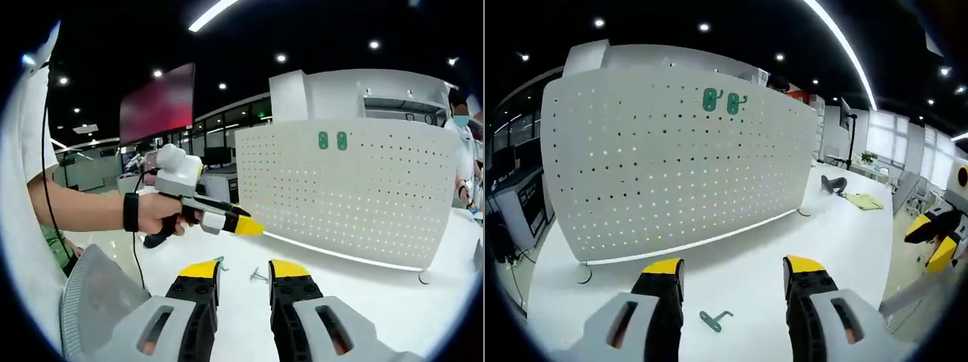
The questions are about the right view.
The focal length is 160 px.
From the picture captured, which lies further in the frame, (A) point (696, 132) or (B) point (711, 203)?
(B) point (711, 203)

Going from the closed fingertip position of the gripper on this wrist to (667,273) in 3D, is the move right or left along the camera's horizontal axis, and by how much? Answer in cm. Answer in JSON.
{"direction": "left", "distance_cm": 3.6}

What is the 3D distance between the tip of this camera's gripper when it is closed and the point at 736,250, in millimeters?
249

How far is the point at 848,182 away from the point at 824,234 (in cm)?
89.2

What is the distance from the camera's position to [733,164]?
33.2 centimetres

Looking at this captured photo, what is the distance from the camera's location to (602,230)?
220 millimetres

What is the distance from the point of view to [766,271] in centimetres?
28.9

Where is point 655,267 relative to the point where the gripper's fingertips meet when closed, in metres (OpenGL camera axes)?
(-0.048, -0.005, 0.037)

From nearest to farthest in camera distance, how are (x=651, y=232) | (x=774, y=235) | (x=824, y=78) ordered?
(x=651, y=232) → (x=774, y=235) → (x=824, y=78)

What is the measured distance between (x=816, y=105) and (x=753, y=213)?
5.014m

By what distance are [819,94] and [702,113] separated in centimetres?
554.1

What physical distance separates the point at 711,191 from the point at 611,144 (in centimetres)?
21.4

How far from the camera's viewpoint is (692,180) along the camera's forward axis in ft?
0.966

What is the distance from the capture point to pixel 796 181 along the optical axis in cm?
49.2

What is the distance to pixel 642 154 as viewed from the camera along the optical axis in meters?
0.227

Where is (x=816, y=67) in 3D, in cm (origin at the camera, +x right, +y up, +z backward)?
(209.4, 285.4, -264.9)

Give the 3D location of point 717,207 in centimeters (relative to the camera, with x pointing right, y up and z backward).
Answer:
(-2.9, -5.0, -34.8)

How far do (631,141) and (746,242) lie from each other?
33.6 centimetres

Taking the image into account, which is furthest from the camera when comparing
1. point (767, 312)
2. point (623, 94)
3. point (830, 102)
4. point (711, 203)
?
point (830, 102)

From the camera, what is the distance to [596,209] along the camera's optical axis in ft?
0.672

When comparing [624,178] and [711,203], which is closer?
[624,178]

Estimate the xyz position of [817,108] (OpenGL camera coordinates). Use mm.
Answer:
(2642, 2311, -3920)

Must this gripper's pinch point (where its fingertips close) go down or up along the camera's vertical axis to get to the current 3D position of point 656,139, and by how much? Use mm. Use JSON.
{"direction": "up", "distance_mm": 124}

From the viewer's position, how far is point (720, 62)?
2.461 meters

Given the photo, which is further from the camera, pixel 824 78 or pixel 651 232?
pixel 824 78

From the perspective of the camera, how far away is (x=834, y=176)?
1.130 m

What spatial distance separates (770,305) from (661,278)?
230mm
